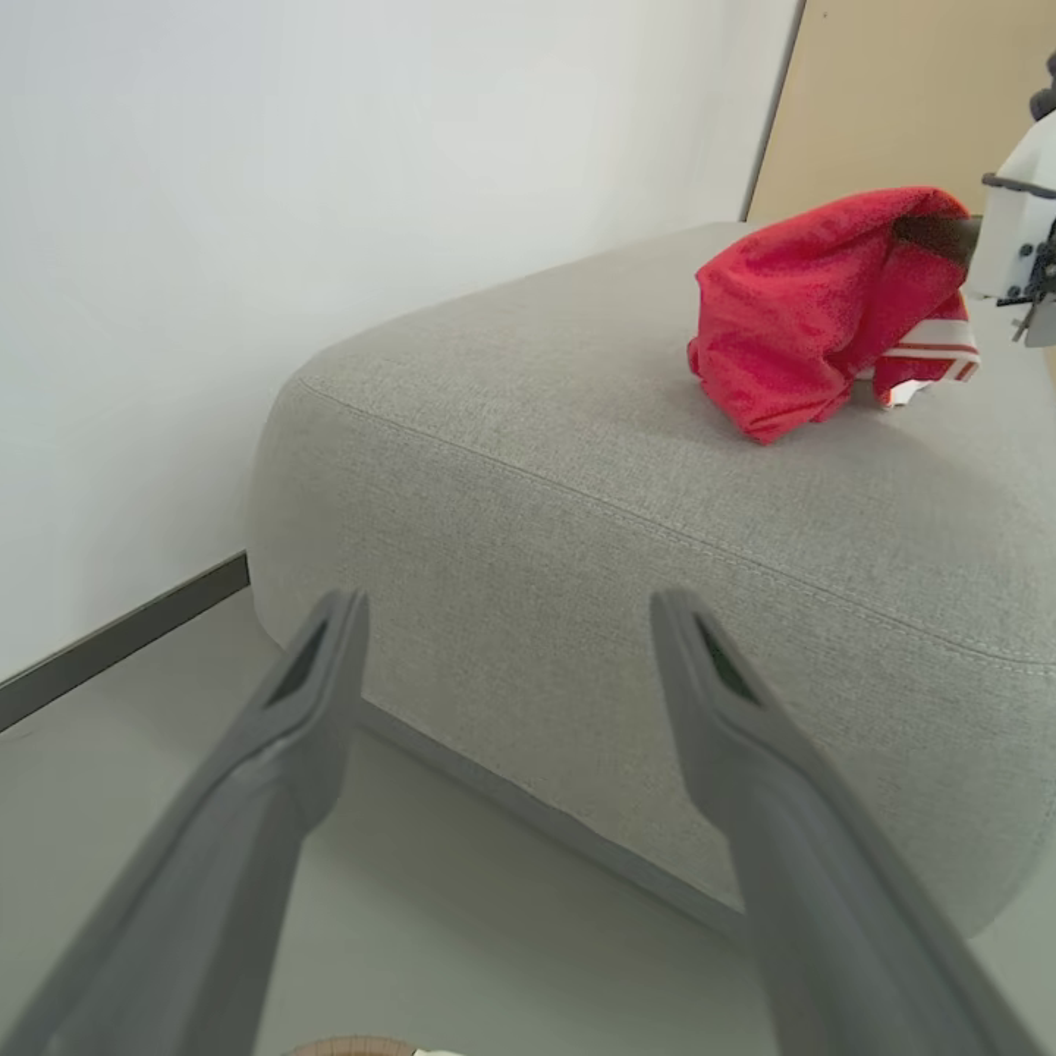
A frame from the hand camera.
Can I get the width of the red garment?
About 10.6 cm.
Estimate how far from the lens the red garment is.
About 39.9 cm.
